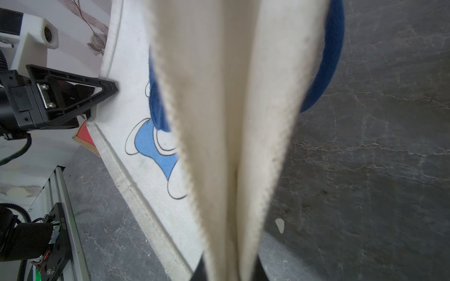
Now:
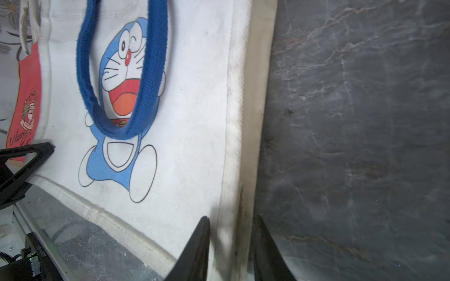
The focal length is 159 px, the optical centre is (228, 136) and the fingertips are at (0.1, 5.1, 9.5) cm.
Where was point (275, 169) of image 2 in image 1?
[305, 229]
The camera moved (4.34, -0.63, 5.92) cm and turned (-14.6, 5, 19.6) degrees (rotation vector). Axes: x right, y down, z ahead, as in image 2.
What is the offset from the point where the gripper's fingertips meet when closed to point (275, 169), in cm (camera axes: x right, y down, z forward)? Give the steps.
In image 1: (305, 229)
Lens distortion: small
With the camera's turn undone = (305, 229) rotated by (14.6, -5, -19.6) degrees = (300, 155)
Parallax in x = 300 - 275 = 25 px
Pixels from centre = 300 - 228 = 72 px
Depth = (focal length · move right - pixels from centre · move ahead) / parallax = (159 · 4.34 - 72 · 5.92) / 25 = (690.06 - 426.24) / 25 = 263.82 / 25 = 10.6 cm
Right of the camera = (x - centre x) · depth / focal length = (275 - 228) · 10.6 / 159 = 3.1 cm
Down from the camera = (y - centre y) · depth / focal length = (169 - 136) · 10.6 / 159 = 2.2 cm
Offset = (right, down, depth) - fingertips = (3.1, 2.2, 10.6) - (0.1, 5.1, 9.5) = (3.0, -2.9, 1.1) cm
Between the fingers? no
